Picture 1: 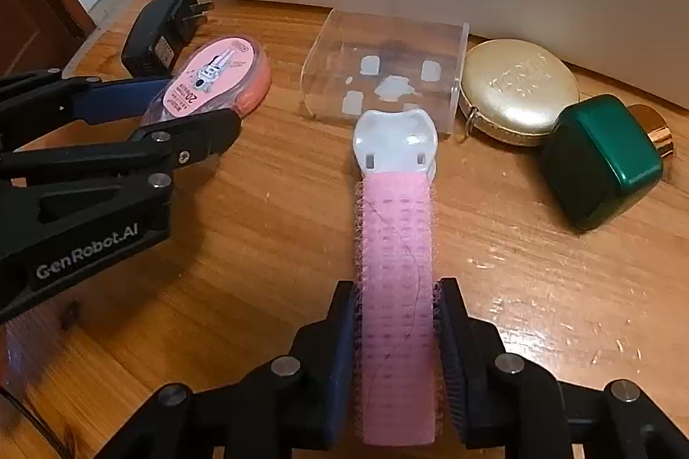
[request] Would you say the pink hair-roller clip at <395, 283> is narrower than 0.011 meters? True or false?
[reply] False.
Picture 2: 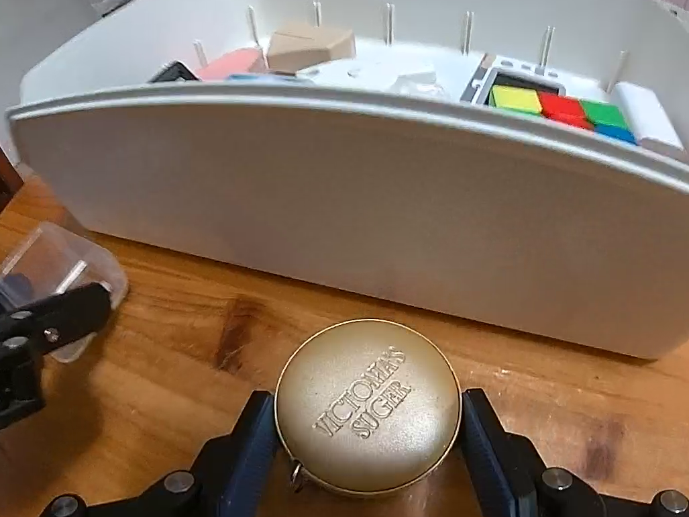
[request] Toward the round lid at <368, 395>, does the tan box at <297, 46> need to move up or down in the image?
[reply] Down.
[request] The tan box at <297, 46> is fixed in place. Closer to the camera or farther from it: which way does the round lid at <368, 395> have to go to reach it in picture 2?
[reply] Farther.
